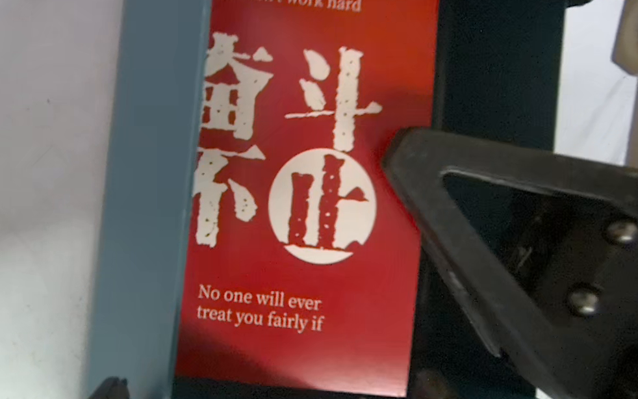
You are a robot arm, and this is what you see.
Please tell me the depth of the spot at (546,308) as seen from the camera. around 6 inches
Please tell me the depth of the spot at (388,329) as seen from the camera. around 6 inches
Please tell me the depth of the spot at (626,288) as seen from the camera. around 5 inches
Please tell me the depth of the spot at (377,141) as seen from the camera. around 6 inches
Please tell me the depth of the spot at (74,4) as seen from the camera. around 5 inches
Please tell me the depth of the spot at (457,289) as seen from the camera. around 6 inches
